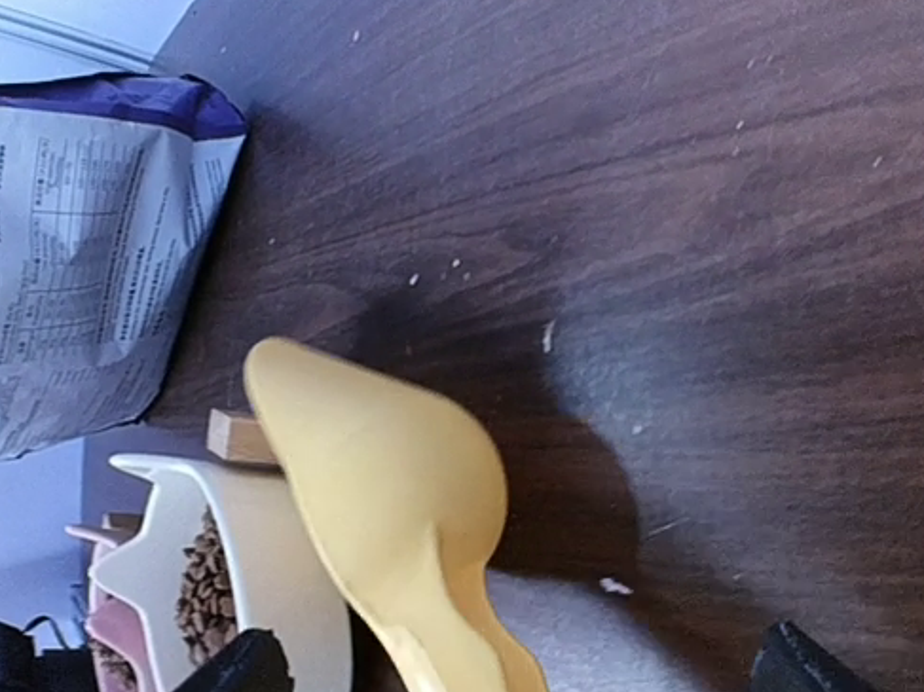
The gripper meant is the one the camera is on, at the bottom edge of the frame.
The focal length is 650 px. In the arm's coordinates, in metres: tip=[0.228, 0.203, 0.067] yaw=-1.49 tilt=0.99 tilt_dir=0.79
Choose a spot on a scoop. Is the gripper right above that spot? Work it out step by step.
Scoop: at (393, 471)
Where the gripper would land: (697, 610)
Offset right in the image ≈ -0.044 m
Offset up in the image ≈ 0.035 m
Image right, in the arm's axes = (cos(yaw), sin(yaw)) = (cos(-1.49), sin(-1.49)) = (0.081, -0.997)
Image up, in the arm's axes = (-sin(yaw), cos(yaw)) = (0.997, 0.081)
Move = offset right × image right + offset up × image up = -0.044 × (0.081, -0.997) + 0.035 × (0.997, 0.081) = (0.031, 0.047) m
New position = tip + move = (0.228, 0.203) + (0.031, 0.047) = (0.259, 0.250) m
Length of the move = √(0.031² + 0.047²) = 0.056 m
Lined up (within 0.02 m)? 0.056 ≥ 0.02, so no
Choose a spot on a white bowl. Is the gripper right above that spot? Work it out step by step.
White bowl: at (283, 592)
Where the gripper would land: (697, 610)
Offset right in the image ≈ -0.118 m
Offset up in the image ≈ -0.003 m
Image right, in the arm's axes = (cos(yaw), sin(yaw)) = (cos(-1.49), sin(-1.49)) = (0.081, -0.997)
Image up, in the arm's axes = (-sin(yaw), cos(yaw)) = (0.997, 0.081)
Move = offset right × image right + offset up × image up = -0.118 × (0.081, -0.997) + (-0.003) × (0.997, 0.081) = (-0.013, 0.117) m
New position = tip + move = (0.228, 0.203) + (-0.013, 0.117) = (0.215, 0.320) m
Length of the move = √((-0.013)² + 0.117²) = 0.118 m
Lined up (within 0.02 m)? 0.118 ≥ 0.02, so no
